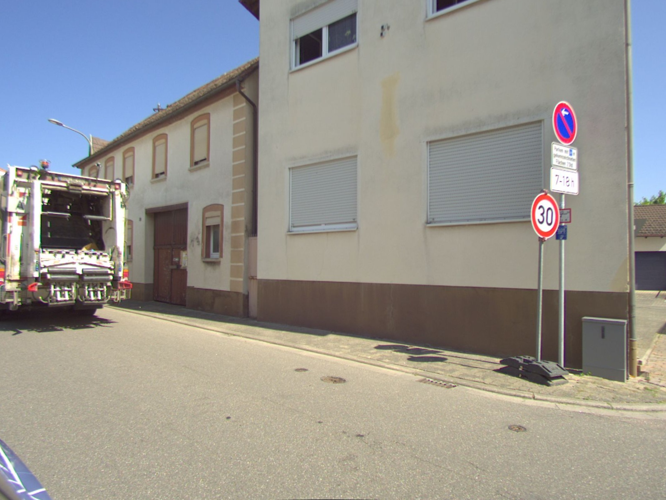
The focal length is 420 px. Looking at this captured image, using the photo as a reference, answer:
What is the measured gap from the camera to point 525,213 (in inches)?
259

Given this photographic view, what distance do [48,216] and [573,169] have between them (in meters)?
8.98

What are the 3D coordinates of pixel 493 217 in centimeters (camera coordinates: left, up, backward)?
(-265, 52, -689)

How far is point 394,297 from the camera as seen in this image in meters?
7.93

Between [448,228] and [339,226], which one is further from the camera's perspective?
[339,226]

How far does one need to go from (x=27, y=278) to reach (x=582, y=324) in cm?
967

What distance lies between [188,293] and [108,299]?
4.20 metres

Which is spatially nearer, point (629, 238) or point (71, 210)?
point (629, 238)

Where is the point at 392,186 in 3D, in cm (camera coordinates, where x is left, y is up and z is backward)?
(-113, 119, -797)

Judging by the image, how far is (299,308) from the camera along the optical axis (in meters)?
9.37

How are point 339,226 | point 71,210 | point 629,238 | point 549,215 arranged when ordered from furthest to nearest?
point 71,210, point 339,226, point 549,215, point 629,238

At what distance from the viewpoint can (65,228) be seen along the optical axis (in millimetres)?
9810

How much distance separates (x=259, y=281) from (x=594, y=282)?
7.32m

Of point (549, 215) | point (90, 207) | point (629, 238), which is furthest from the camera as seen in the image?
point (90, 207)

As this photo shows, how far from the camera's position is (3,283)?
903 cm

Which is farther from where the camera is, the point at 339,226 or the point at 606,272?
the point at 339,226

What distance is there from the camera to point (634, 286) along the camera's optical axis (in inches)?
225

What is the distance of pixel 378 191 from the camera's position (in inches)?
323

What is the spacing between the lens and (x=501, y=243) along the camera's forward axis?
672 cm

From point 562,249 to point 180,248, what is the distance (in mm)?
11376

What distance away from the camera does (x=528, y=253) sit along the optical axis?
6502 mm

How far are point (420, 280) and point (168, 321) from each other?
22.7 ft

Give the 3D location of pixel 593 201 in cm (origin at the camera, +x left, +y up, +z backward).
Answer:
(-370, 67, -591)
